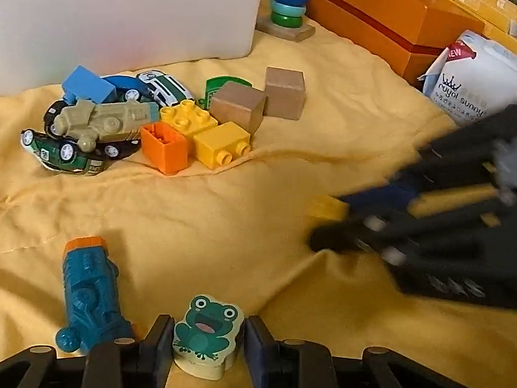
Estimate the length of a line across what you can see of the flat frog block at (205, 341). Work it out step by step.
True span ≈ 3.2 cm
Endpoints: (194, 376), (218, 302)
Span in the image = sqrt((218 - 194)^2 + (376 - 302)^2) = 78 px
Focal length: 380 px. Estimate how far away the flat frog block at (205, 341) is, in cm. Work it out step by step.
Distance from the camera = focal length * true span / span in the image = 380 * 3.2 / 78 = 15.6 cm
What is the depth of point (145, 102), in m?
0.231
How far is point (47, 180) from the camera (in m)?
0.214
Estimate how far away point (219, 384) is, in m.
0.149
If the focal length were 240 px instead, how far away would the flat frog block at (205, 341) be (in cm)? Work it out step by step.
Distance from the camera = focal length * true span / span in the image = 240 * 3.2 / 78 = 9.8 cm
